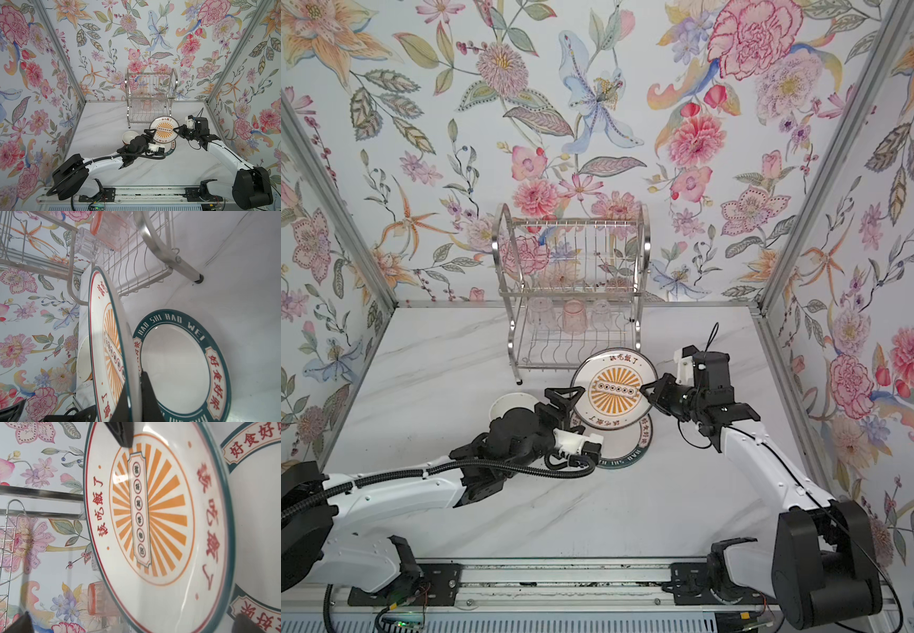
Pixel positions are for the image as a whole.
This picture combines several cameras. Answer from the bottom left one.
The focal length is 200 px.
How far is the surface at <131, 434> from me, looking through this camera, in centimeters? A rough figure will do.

Its depth is about 17 cm.

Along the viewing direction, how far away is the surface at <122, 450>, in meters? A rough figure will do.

0.19 m, roughly.

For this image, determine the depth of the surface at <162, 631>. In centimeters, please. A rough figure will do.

Estimated at 17 cm.

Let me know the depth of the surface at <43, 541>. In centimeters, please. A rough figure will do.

It's about 57 cm away.

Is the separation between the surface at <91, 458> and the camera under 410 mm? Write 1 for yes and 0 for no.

1

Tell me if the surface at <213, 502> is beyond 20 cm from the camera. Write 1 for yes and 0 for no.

0

